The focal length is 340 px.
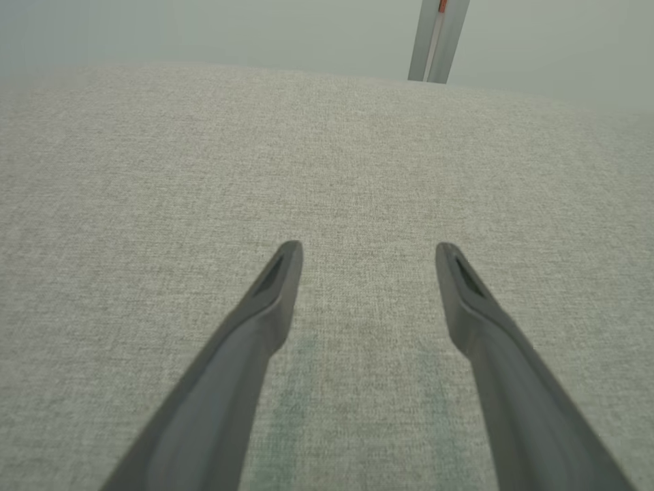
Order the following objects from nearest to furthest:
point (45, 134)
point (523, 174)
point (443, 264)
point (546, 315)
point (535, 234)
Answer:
point (443, 264) < point (546, 315) < point (535, 234) < point (523, 174) < point (45, 134)

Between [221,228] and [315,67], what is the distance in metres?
0.558

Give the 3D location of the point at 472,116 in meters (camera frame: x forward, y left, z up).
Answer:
(0.270, -0.126, 0.112)

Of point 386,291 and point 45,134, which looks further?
point 45,134

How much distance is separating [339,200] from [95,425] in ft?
0.468

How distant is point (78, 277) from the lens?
0.155 m

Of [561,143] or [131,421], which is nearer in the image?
[131,421]

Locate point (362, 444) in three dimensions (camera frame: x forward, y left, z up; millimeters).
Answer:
(116, -12, -69)

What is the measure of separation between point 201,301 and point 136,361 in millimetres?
32

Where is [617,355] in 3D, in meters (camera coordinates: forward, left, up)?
(0.133, -0.128, -0.049)

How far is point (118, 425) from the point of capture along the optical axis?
0.390 ft

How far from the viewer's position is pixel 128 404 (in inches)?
4.85

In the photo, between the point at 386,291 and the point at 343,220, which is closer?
the point at 386,291

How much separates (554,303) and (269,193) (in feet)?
0.521

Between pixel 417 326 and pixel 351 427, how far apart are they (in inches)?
1.89

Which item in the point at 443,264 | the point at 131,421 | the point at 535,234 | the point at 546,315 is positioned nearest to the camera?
the point at 443,264

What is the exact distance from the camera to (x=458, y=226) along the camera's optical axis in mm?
178

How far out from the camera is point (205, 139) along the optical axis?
22.8 cm

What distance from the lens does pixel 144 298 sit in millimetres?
149

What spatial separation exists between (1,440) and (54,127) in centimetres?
21.0

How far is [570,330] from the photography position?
140 millimetres

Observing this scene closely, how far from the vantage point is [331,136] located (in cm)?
23.5

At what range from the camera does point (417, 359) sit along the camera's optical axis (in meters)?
0.132
